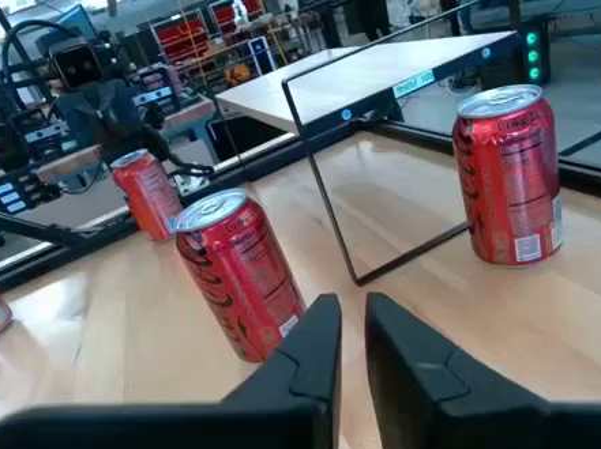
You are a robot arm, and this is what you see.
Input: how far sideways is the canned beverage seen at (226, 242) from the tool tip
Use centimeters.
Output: 6.2 left
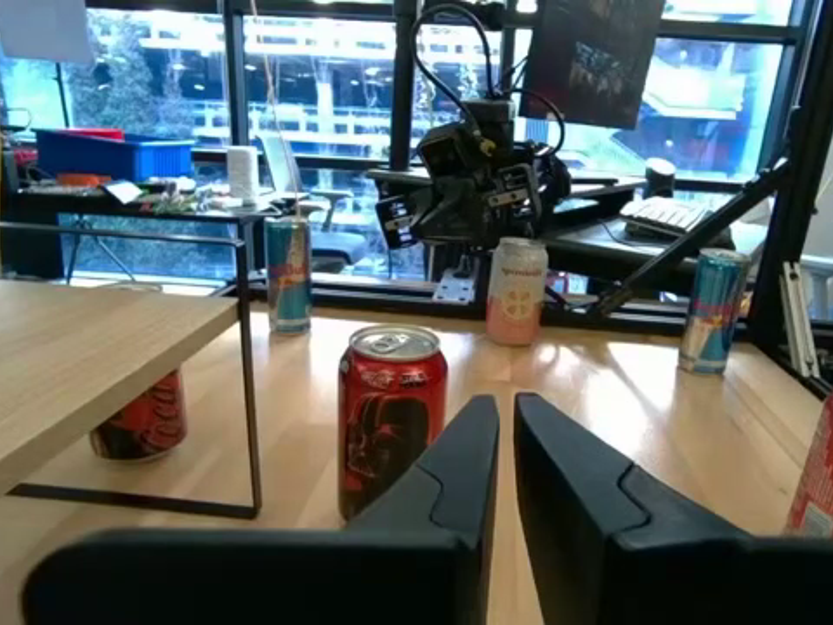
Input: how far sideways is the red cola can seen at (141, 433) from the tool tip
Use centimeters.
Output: 23.1 left
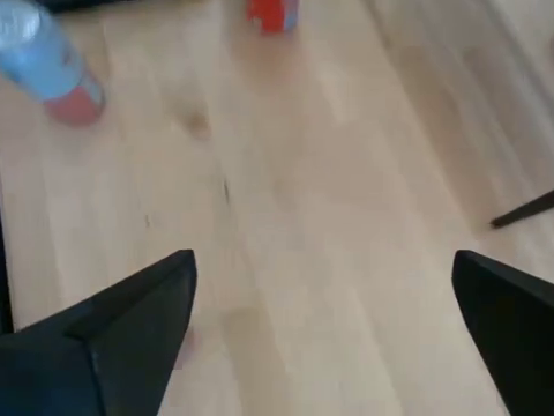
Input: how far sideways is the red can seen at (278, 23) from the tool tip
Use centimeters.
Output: 2.6 left
